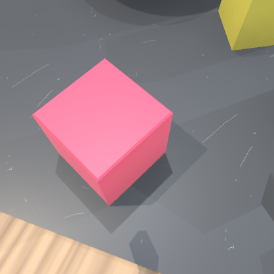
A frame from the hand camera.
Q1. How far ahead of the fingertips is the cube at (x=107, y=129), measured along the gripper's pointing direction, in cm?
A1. 5.9 cm

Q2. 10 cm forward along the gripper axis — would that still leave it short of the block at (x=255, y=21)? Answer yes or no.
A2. yes

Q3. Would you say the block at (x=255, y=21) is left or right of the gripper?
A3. right

